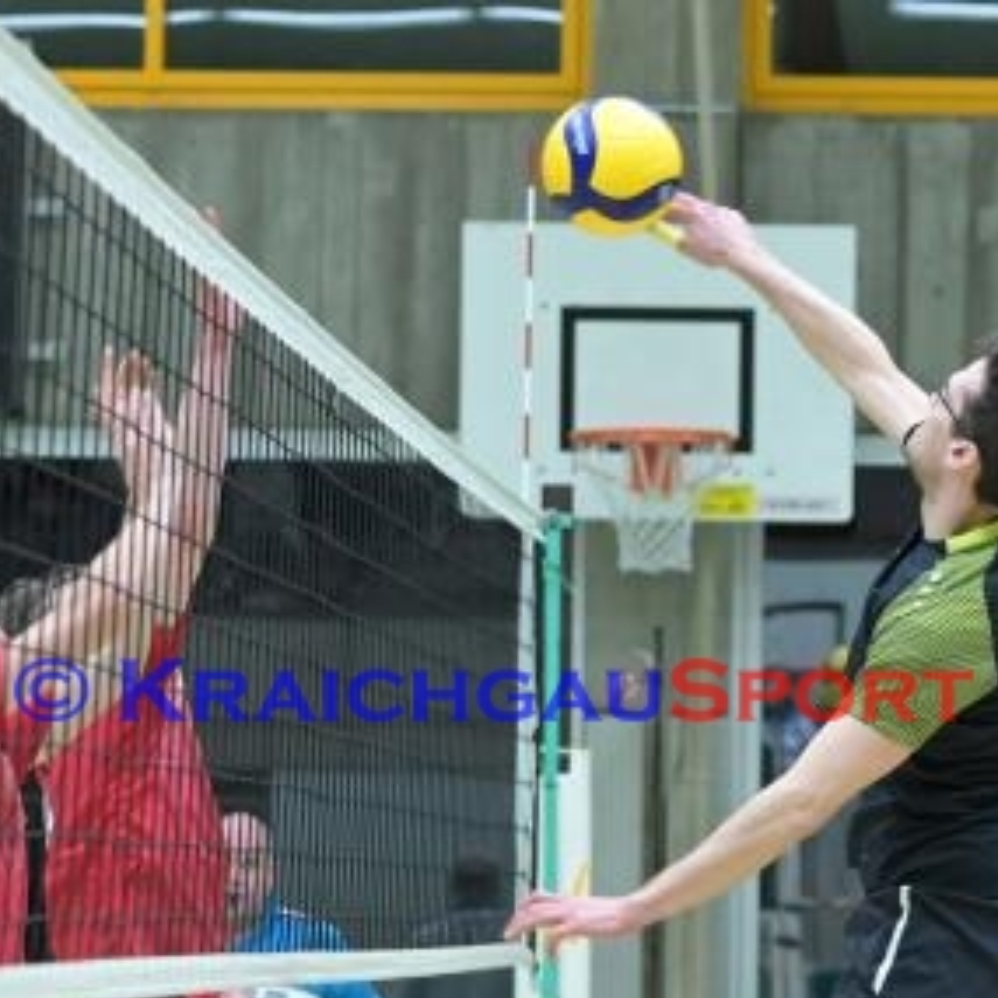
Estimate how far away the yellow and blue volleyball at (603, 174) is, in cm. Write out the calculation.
Edges: (538, 165), (686, 165)
Actual size ≈ 29.8 cm
Size in pixels = 686 − 538 = 148 px
Focal length ≈ 3440 px
Distance from the camera = focal length × actual size ÷ size in pixels = 3440 × 29.8 ÷ 148 = 692.6 cm
